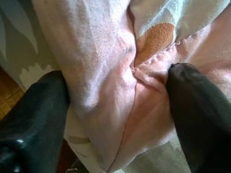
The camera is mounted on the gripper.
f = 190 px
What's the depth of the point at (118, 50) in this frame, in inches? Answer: 3.2 inches
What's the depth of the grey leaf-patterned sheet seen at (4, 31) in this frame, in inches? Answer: 4.6 inches
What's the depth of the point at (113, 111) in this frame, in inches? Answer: 3.5 inches
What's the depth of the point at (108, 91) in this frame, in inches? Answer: 3.4 inches
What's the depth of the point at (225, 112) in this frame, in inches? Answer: 2.4 inches
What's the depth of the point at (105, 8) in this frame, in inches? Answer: 2.7 inches
